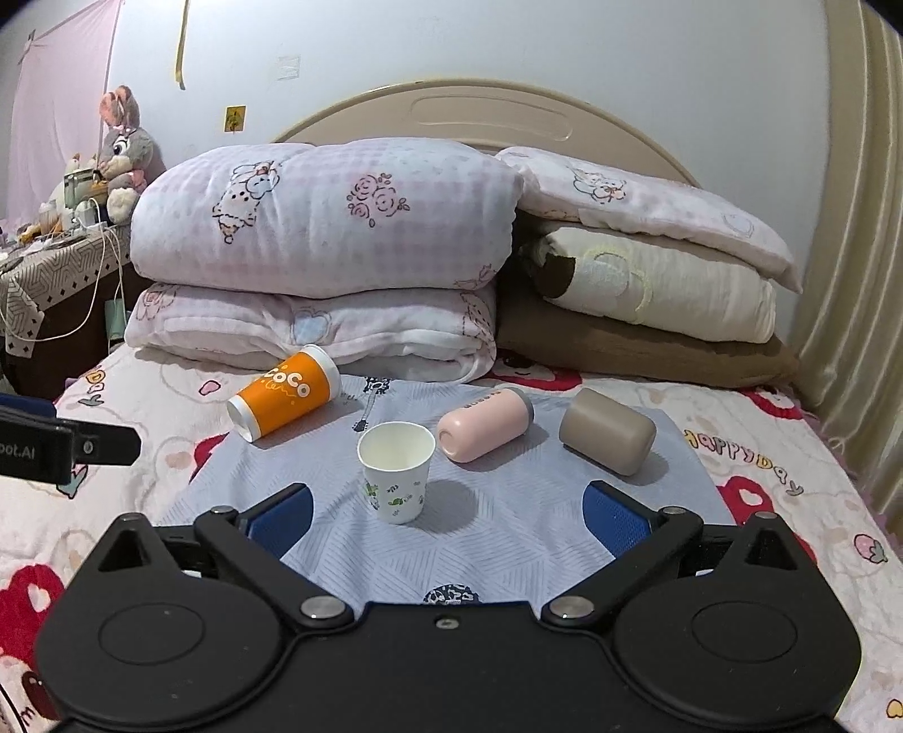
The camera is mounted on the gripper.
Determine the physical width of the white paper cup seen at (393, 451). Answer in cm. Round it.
6 cm

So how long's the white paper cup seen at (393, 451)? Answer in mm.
93 mm

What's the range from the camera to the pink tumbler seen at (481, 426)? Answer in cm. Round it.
45 cm

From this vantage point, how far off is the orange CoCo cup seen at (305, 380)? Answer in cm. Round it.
48 cm

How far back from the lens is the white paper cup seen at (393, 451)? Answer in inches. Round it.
15 in

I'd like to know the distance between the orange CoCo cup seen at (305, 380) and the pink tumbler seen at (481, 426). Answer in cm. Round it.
21 cm

